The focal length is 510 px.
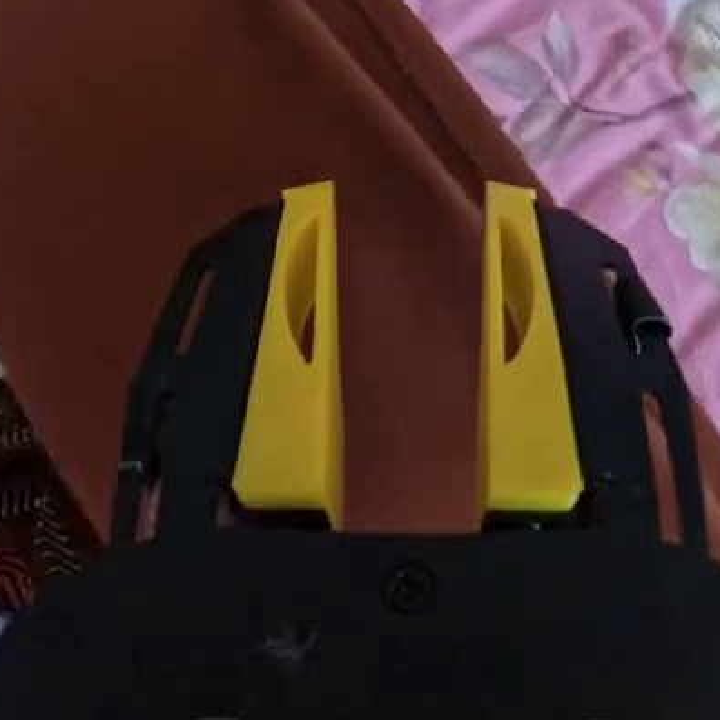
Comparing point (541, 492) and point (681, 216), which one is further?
point (681, 216)

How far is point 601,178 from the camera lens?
19.3 cm

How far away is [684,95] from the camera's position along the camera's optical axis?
7.29 inches

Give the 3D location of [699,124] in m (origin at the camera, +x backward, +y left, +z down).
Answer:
(-0.185, -0.160, -0.100)

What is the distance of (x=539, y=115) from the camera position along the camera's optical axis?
196 millimetres

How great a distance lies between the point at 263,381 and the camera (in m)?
0.080

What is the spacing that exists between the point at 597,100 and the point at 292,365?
7.82 inches

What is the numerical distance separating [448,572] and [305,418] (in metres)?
0.031

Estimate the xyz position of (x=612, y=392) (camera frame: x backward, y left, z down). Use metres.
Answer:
(-0.073, -0.038, 0.007)

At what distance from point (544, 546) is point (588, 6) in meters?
0.254

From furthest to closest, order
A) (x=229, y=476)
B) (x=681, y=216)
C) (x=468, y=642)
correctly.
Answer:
(x=681, y=216)
(x=229, y=476)
(x=468, y=642)

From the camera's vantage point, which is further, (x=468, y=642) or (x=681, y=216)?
(x=681, y=216)

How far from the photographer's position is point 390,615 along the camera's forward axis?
5.3 centimetres

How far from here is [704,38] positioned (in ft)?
0.602

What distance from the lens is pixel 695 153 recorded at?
18.6 centimetres

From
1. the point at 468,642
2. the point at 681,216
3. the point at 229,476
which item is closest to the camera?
the point at 468,642

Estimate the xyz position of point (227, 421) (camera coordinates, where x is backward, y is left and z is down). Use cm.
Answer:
(-7.7, 2.0, 1.0)

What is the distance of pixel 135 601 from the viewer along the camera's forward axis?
5.5 centimetres

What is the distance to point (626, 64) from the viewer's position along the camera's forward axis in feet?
0.621
